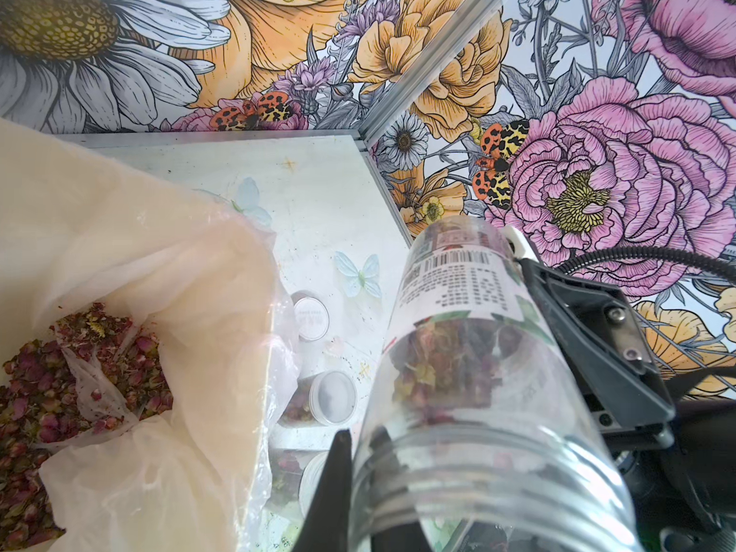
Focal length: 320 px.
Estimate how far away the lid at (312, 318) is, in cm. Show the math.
Actual size ≈ 6.4 cm
Edges: (308, 296), (316, 339)
Size in the image = √((316 − 308)² + (339 − 296)²) = 44 px
Depth = focal length × actual size ÷ size in the image = 320 × 6.4 ÷ 44 = 46.5 cm
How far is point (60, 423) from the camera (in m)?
0.288
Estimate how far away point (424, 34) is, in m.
0.605
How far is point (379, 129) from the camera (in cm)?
78.6
